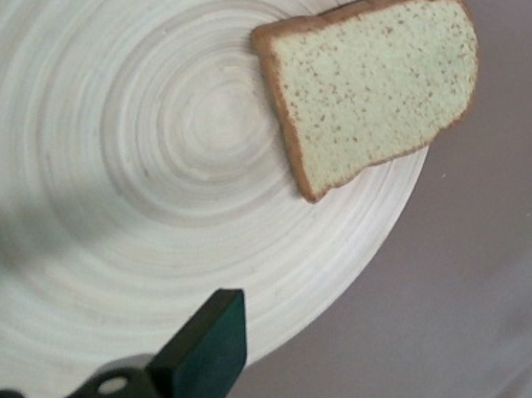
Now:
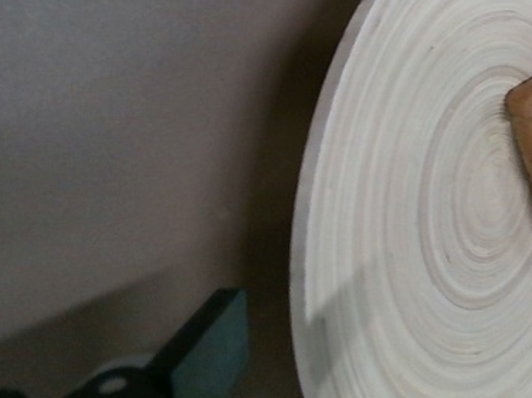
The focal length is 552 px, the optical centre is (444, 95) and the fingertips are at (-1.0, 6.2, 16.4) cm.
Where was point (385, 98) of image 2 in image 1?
[34, 4]
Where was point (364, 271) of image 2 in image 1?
out of view
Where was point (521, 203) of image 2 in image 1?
[266, 137]
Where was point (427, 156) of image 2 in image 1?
[121, 71]
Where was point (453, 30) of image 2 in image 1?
out of view
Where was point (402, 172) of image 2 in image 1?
[74, 80]
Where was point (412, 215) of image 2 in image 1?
[90, 125]
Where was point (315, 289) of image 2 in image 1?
out of view
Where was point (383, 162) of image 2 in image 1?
[38, 66]
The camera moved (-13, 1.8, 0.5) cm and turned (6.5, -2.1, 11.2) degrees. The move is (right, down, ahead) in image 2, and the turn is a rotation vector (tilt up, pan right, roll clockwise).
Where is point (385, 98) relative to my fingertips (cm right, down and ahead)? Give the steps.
In image 1: (34, 4)
Lens distortion: small
Corrected for the turn = (34, 4) rotated by (-6.5, 2.1, -11.2) degrees = (63, 145)
Parallax in x = 63 - 385 = -322 px
Pixels from centre = 63 - 444 = -381 px
Depth = (focal length * move right - pixels from centre * move ahead) / parallax = (552 * (-13) - (-381) * 0.5) / (-322) = (-7176 - (-190.5)) / (-322) = -6985.5 / (-322) = 21.7 cm
Right of the camera = (x - centre x) * depth / focal length = (385 - 444) * 21.7 / 552 = -2.3 cm
Down from the camera = (y - centre y) * depth / focal length = (98 - 95) * 21.7 / 552 = 0.1 cm
Offset = (right, down, depth) - fingertips = (-2.3, 0.1, 21.7) - (-1.0, 6.2, 16.4) = (-1.3, -6.1, 5.3) cm
If I closed now, would that point be between the fingertips? no
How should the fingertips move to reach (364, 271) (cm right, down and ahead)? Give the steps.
In image 1: out of view, so can't triangulate
Depth by eye ≈ 21.2 cm
Right of the camera = (x - centre x) * depth / focal length = (364 - 444) * 21.2 / 552 = -3.1 cm
Down from the camera = (y - centre y) * depth / focal length = (271 - 95) * 21.2 / 552 = 6.8 cm
Offset = (right, down, depth) - fingertips = (-3.1, 6.8, 21.2) - (-1.0, 6.2, 16.4) = (-2.1, 0.6, 4.8) cm
If I closed now, would that point be between the fingertips? no
